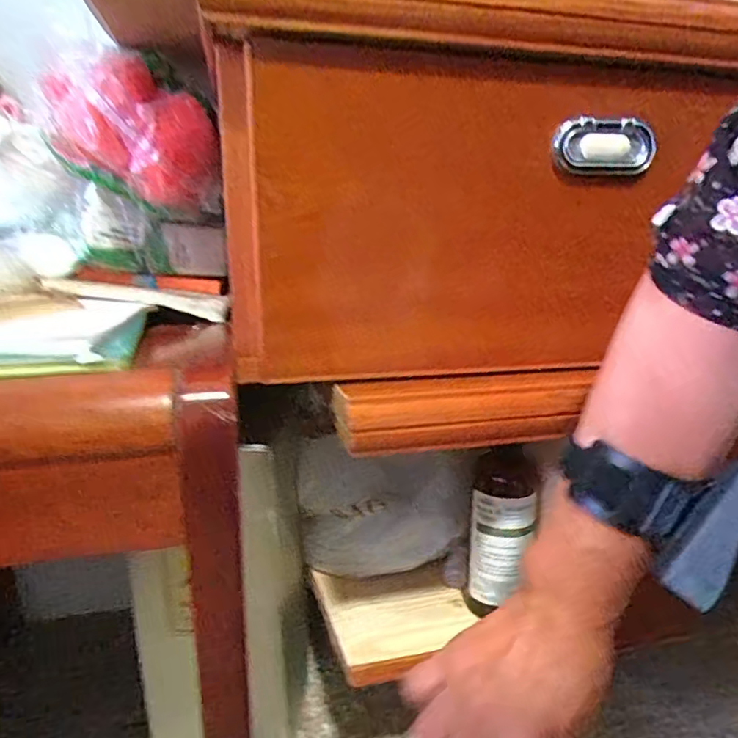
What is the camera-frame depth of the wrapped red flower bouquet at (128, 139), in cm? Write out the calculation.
Edge pixels: (49, 66), (212, 196)
Physical span across the line of sight ≈ 17.0 cm
Span in pixels = √((212 - 49)² + (196 - 66)²) = 208 px
Focal length ≈ 550 px
Depth = focal length · physical span / span in pixels = 550 · 17.0 / 208 = 45.0 cm
